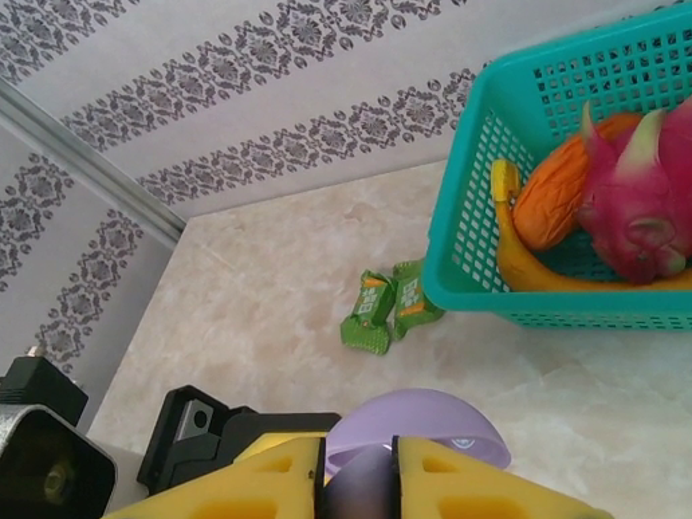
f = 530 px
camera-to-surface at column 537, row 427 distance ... 39.2 cm
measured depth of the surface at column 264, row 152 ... 69.8 cm
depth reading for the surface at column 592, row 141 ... 39.3 cm
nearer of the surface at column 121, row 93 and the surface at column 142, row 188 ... the surface at column 121, row 93
